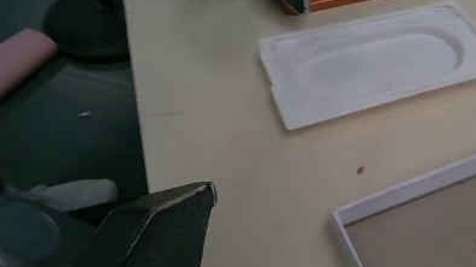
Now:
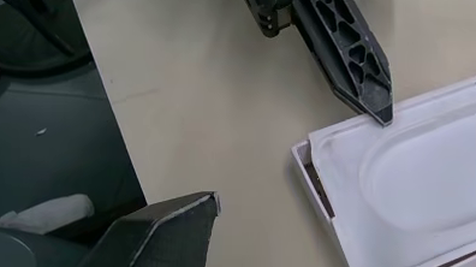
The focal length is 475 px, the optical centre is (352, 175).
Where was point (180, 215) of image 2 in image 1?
on the gripper
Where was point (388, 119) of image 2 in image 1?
moved
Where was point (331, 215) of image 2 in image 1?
moved
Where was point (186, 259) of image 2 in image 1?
on the gripper
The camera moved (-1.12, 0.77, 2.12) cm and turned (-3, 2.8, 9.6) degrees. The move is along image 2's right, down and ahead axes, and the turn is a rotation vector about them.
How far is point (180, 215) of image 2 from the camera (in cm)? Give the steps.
Same point in image 1: it moves with the camera, so can't triangulate
Depth ≈ 8.1 cm
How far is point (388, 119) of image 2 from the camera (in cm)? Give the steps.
Same point in image 1: it moved, so can't triangulate
Depth ≈ 22.6 cm
